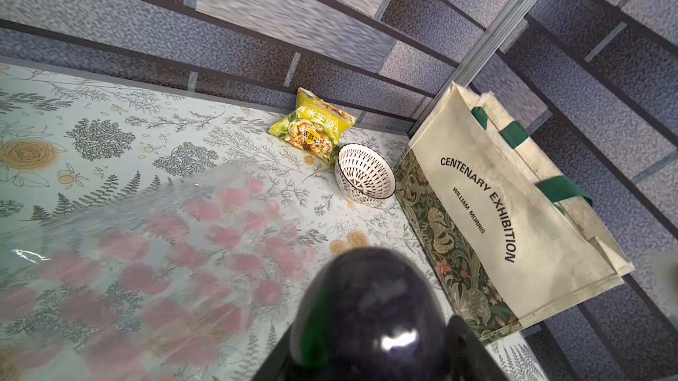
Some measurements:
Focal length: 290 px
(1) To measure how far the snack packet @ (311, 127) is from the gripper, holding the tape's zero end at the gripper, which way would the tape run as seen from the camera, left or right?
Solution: left
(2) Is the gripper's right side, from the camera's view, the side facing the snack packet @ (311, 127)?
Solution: no
